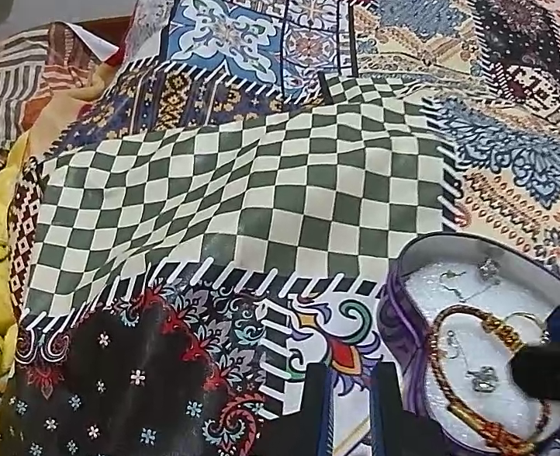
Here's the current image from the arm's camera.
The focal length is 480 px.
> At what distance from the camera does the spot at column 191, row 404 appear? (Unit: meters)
About 0.18 meters.
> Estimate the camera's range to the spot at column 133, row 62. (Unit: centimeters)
About 45 centimeters.
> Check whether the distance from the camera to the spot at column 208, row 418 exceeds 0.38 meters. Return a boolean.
False
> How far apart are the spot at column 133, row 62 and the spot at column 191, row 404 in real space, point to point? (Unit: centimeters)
About 38 centimeters.
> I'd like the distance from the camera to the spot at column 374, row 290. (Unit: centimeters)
About 21 centimeters.
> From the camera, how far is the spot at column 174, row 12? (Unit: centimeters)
About 47 centimeters.
